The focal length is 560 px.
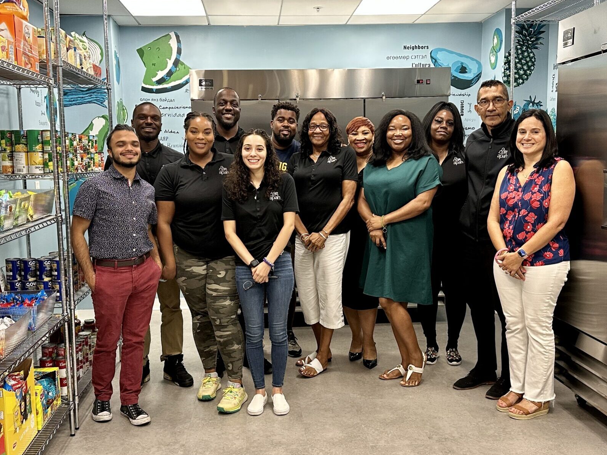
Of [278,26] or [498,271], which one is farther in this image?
[278,26]

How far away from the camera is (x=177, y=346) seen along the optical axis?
3.70m

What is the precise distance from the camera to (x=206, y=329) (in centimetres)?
348

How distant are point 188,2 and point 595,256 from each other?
450 centimetres

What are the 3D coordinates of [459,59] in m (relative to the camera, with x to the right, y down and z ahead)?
(1.89, -2.03, 6.77)

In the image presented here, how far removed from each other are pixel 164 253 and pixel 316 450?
1.35 meters

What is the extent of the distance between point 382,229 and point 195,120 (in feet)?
4.32

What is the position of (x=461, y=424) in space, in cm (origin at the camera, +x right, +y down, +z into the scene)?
(86, 107, 313)

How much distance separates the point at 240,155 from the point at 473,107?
15.7 feet

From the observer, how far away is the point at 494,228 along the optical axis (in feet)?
10.4

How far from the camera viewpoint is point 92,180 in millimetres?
2866

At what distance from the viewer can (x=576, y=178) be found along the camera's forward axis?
315 cm

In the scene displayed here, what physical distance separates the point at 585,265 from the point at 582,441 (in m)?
0.91

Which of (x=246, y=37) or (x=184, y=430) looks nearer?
(x=184, y=430)

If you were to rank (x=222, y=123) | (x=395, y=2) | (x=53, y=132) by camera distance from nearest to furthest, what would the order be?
(x=53, y=132) → (x=222, y=123) → (x=395, y=2)

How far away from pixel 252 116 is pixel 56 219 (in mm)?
3280

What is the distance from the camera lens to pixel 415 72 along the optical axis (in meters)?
6.05

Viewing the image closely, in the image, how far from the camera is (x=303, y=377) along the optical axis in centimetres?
380

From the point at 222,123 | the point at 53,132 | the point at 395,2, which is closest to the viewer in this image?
the point at 53,132

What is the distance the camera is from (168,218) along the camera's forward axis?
3224 mm

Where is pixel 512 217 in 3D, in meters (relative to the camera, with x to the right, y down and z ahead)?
(1.13, -0.05, 3.06)

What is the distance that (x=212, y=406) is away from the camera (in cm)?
338

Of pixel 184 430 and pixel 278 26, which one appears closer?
pixel 184 430
